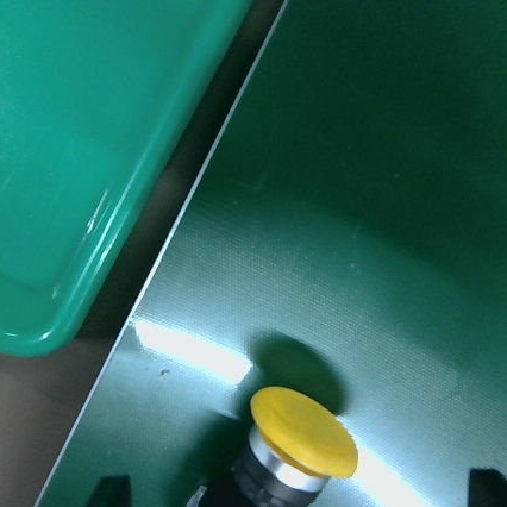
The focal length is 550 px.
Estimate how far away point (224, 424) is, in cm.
19.2
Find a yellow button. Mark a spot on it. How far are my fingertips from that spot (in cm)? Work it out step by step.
Where the fingertips would meet: pixel (295, 485), depth ~ 16.0 cm
Yellow button: pixel (295, 425), depth ~ 17.2 cm
Forward = object depth - fingertip depth = 17.2 - 16.0 = 1.2 cm
Right of the fingertips ~ 0.1 cm
Down from the fingertips ~ -1.4 cm
Straight-line distance = sqrt(forward**2 + right**2 + down**2) = sqrt(1.2**2 + 0.1**2 + (-1.4)**2) = 1.8 cm
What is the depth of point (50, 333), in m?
0.235
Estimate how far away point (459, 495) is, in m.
0.192
